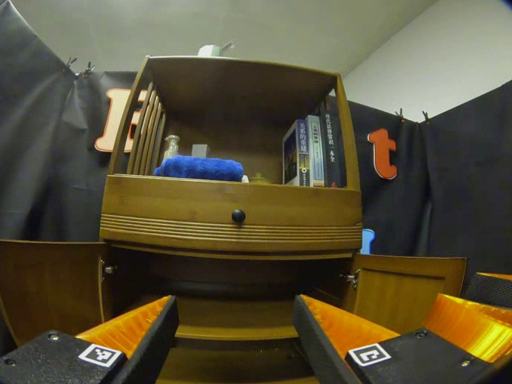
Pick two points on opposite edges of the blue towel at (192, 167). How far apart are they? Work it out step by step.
Real size ≈ 17.1 cm
Edges: (160, 165), (242, 170)
Size in pixels = sqrt((242 - 160)^2 + (170 - 165)^2) = 82 px
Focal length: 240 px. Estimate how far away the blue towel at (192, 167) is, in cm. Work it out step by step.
Distance from the camera = focal length * real size / size in pixels = 240 * 17.1 / 82 = 50.0 cm
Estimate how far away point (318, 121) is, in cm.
62.1
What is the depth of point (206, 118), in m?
0.836
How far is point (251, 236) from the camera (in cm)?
42.1
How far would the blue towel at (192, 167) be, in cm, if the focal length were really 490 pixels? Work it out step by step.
Distance from the camera = focal length * real size / size in pixels = 490 * 17.1 / 82 = 102.2 cm
